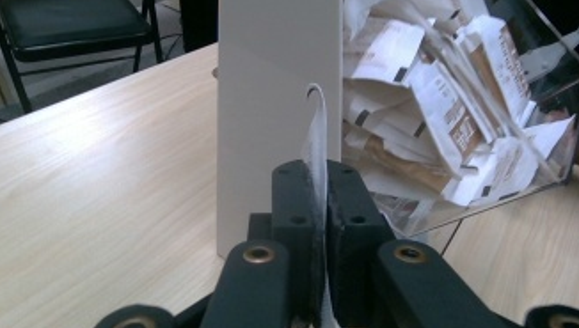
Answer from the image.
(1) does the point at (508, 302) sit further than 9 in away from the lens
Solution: Yes.
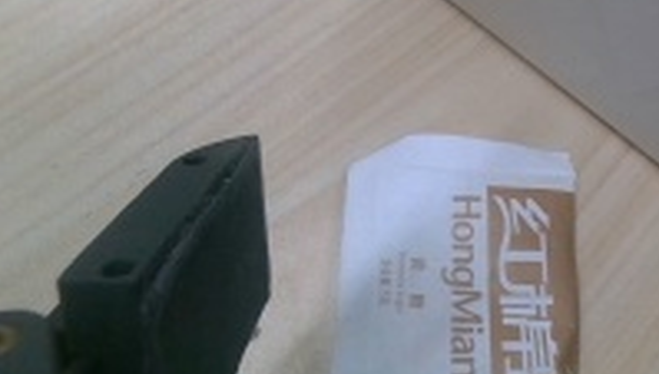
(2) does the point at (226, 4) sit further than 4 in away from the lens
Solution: Yes.
